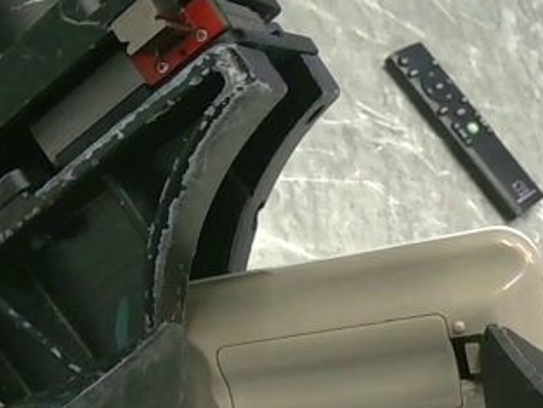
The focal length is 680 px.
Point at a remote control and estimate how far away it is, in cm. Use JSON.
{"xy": [432, 91], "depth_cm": 50.2}
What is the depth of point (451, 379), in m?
0.151
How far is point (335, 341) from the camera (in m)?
0.155
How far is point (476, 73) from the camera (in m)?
0.549
